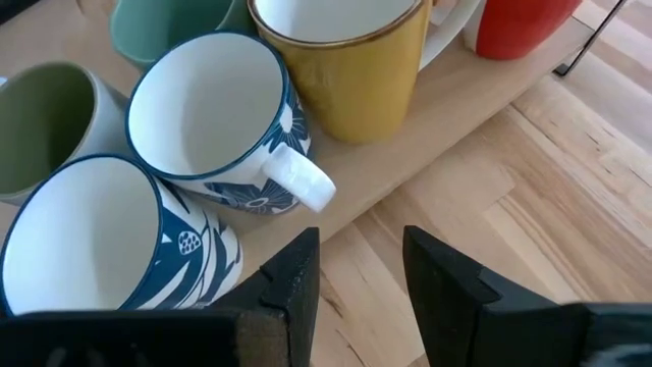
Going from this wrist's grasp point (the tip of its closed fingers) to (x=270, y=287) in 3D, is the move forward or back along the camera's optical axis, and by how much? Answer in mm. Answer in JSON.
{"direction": "back", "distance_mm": 44}

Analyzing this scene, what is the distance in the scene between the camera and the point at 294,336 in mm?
66

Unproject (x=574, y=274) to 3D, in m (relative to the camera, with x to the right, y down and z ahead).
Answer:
(0.178, 0.066, 0.241)

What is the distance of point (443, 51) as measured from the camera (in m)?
0.27

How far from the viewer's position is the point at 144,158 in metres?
0.15

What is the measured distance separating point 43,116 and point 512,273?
14.35 inches

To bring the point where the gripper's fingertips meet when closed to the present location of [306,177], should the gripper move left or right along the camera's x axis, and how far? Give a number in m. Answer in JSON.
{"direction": "left", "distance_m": 0.022}

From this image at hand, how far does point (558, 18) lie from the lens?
0.680 ft

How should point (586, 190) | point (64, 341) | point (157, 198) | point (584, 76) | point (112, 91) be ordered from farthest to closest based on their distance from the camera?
1. point (584, 76)
2. point (586, 190)
3. point (112, 91)
4. point (157, 198)
5. point (64, 341)

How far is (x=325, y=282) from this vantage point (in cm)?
27.0

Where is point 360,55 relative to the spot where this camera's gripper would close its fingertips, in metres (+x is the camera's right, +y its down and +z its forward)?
(0.002, -0.077, 0.041)

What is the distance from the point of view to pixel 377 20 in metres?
0.16

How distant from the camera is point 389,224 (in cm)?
27.7

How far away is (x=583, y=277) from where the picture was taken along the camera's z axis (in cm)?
23.9

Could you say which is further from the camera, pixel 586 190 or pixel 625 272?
pixel 586 190

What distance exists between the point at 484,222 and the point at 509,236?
0.02m

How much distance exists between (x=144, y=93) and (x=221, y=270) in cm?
10.8

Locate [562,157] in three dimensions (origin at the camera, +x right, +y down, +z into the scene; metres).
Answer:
(0.190, -0.023, 0.270)

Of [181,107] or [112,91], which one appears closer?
[181,107]

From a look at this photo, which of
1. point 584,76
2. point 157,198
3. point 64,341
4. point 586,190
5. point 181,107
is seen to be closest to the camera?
point 64,341

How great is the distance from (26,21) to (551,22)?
632 mm

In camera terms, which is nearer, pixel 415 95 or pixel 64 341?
pixel 64 341

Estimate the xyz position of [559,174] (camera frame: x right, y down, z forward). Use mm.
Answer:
(185, -8, 266)

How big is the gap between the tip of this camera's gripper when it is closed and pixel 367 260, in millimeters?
168

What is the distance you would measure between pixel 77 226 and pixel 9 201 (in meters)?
0.07

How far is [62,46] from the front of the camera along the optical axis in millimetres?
429

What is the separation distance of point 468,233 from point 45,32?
0.58 metres
